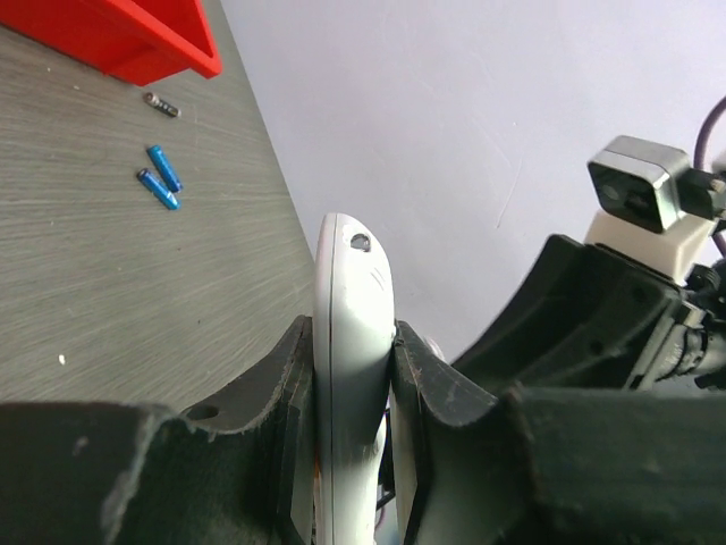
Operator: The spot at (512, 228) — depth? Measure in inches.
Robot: Approximately 28.6 inches
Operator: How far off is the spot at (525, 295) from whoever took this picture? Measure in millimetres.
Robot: Approximately 252 millimetres
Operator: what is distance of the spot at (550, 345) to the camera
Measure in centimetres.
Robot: Approximately 26.2 centimetres
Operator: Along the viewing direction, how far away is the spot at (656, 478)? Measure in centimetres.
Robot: Approximately 3.0 centimetres
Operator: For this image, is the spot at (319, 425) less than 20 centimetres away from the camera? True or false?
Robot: True
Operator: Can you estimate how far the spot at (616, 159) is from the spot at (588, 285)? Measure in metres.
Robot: Approximately 0.069 metres
